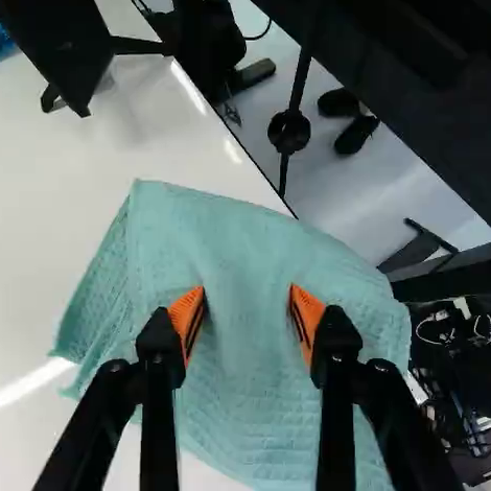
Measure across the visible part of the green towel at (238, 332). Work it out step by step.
True size ≈ 18.5 cm
Opposite edges: (181, 443), (297, 221)
Size in pixels = √((297 - 181)² + (443 - 221)²) = 250 px
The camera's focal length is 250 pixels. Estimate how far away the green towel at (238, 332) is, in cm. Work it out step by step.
Depth = focal length × true size / size in pixels = 250 × 18.5 / 250 = 18.5 cm
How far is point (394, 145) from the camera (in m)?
1.154
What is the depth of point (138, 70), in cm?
27.9
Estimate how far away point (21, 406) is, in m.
0.193
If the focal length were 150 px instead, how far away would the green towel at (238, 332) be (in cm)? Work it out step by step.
Depth = focal length × true size / size in pixels = 150 × 18.5 / 250 = 11.1 cm
